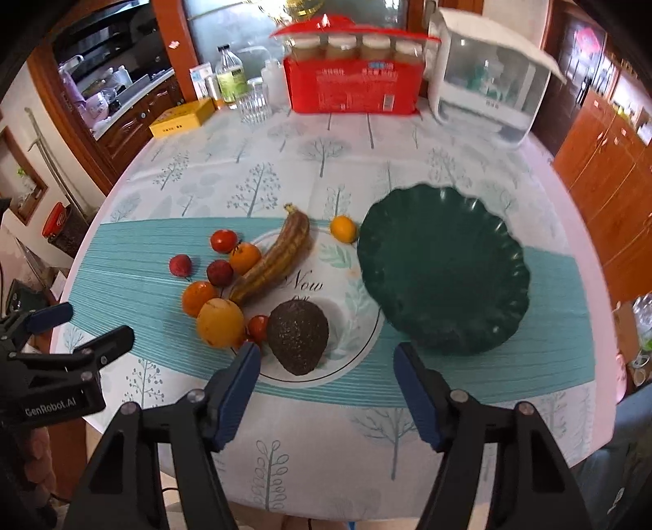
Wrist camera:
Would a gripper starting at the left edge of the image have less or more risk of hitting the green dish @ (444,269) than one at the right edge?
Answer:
less
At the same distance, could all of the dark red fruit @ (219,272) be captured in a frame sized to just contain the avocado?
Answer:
yes
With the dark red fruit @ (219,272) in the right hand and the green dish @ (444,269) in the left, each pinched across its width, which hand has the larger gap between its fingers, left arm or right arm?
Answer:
left arm
